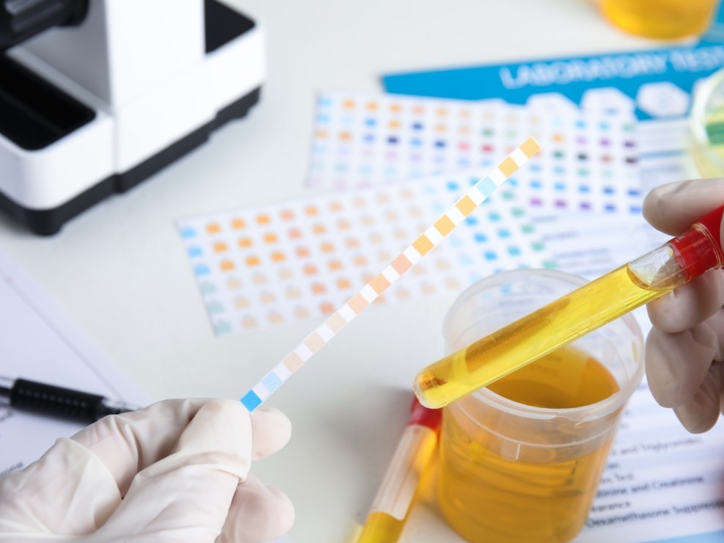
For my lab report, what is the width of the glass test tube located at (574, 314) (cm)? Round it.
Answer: 1 centimetre.
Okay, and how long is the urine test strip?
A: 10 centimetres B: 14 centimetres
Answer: A: 10 centimetres
